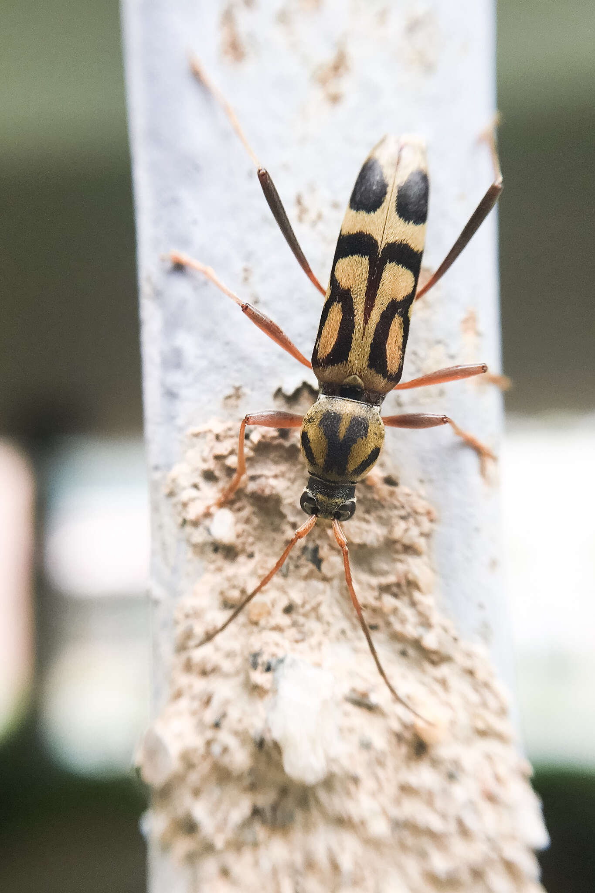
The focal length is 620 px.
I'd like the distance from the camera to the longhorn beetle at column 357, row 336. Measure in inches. 0.9 inches
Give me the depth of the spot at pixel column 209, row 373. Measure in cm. 2.2 centimeters
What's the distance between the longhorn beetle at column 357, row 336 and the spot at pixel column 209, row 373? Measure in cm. 0.6 centimeters
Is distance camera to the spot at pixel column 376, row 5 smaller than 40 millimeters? yes
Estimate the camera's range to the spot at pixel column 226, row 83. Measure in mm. 22 millimeters
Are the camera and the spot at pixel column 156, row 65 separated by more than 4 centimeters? no
